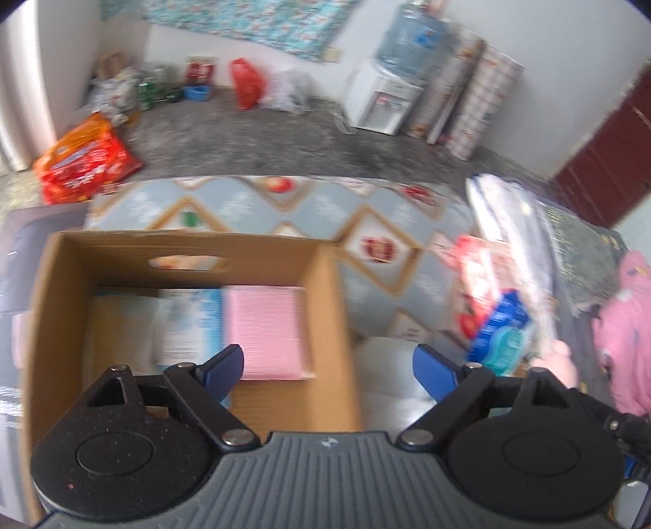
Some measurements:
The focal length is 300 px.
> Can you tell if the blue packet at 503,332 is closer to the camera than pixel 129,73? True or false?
True.
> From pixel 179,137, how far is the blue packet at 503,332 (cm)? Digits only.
130.1
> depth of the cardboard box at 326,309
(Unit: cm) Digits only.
28.0
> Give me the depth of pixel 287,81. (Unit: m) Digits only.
1.297
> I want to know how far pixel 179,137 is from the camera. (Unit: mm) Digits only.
1070
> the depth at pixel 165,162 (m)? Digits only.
0.984
